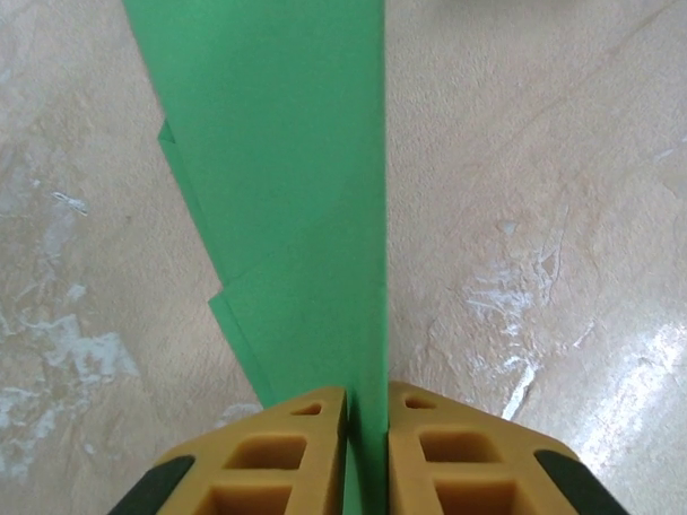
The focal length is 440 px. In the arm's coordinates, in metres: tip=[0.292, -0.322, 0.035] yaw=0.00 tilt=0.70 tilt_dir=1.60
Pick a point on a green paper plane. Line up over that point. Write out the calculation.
Green paper plane: pixel (294, 176)
Going straight down, the gripper lands at: (362, 393)
Gap right in the image: about -0.019 m
Gap up in the image: about 0.057 m
Image right, in the arm's axes = (cos(yaw), sin(yaw)) = (cos(0.00), sin(0.00)) = (1.000, 0.000)
Image up, in the arm's axes = (-sin(yaw), cos(yaw)) = (0.000, 1.000)
Move = gap right * image right + gap up * image up = -0.019 * (1.000, 0.000) + 0.057 * (0.000, 1.000) = (-0.019, 0.057) m
Goal = tip + move = (0.292, -0.322) + (-0.019, 0.057) = (0.273, -0.265) m
Distance to move = sqrt((-0.019)^2 + 0.057^2) = 0.060 m
Lined up before moving (within 0.02 m)? 0.060 >= 0.02, so no
